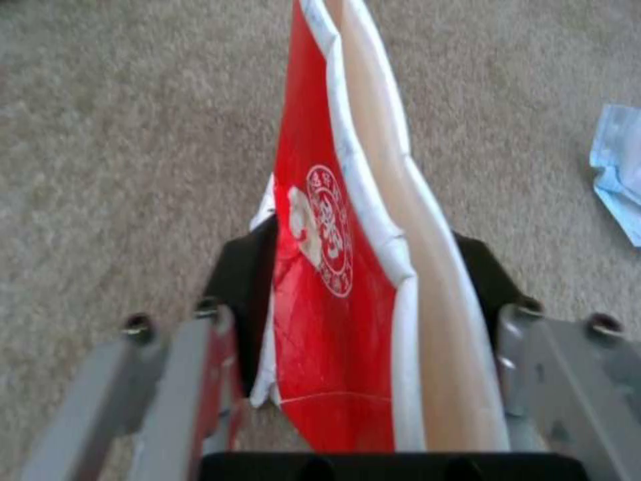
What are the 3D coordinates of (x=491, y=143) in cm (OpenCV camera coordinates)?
(13.6, -5.6, 25.5)

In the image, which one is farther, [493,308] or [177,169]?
[177,169]

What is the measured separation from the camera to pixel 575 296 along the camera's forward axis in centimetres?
21.6

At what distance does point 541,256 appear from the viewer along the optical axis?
223mm

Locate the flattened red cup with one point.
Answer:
[334, 267]

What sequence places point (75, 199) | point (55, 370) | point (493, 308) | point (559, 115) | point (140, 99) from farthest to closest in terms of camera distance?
point (559, 115) → point (140, 99) → point (75, 199) → point (55, 370) → point (493, 308)

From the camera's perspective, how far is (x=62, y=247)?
16.0 centimetres

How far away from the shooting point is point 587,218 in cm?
24.6

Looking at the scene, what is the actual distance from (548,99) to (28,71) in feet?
1.29

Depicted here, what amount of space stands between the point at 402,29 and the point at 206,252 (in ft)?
0.74

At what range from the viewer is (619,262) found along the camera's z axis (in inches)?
9.31

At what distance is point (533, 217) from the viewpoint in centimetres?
23.5

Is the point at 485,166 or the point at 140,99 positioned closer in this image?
the point at 140,99

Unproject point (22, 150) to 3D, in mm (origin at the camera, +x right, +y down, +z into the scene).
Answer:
(-159, -35, 173)

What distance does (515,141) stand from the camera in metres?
0.26

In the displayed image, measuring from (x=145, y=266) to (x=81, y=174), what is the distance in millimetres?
55

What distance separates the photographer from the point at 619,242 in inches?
9.59

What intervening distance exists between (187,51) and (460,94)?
0.21 meters
